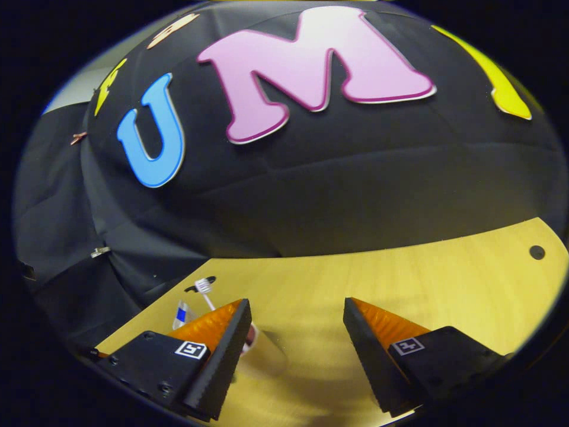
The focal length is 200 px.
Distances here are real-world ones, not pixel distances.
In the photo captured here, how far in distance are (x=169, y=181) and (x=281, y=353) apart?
18.92 inches

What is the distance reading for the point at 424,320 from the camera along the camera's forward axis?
0.17 metres

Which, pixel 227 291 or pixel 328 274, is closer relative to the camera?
pixel 328 274

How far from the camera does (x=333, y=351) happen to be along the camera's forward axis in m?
0.19

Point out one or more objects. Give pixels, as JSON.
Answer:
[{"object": "tube", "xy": [181, 314]}]

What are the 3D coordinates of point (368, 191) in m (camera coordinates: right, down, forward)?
(0.147, -0.045, 0.309)

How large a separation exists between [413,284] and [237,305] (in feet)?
0.94

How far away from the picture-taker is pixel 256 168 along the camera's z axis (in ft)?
1.13

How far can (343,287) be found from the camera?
31.7cm

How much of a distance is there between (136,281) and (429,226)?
1.05 meters

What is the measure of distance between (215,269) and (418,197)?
0.57 m

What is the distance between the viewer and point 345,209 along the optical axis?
345 mm

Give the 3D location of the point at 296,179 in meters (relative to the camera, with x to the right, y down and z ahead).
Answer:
(0.021, -0.069, 0.336)

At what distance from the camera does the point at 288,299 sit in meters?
0.34

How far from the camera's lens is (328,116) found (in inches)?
9.97

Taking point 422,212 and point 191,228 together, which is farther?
point 191,228

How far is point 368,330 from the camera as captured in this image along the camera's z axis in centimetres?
8.6

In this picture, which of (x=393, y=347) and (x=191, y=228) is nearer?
(x=393, y=347)
